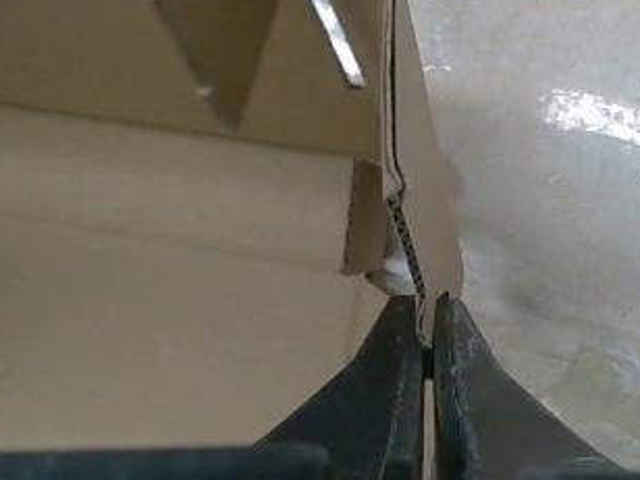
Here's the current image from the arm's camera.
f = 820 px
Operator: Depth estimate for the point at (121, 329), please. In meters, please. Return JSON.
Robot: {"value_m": 0.219}
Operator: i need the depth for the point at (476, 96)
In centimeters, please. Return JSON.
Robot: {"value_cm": 21.0}
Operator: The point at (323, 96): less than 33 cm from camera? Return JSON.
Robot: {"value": true}
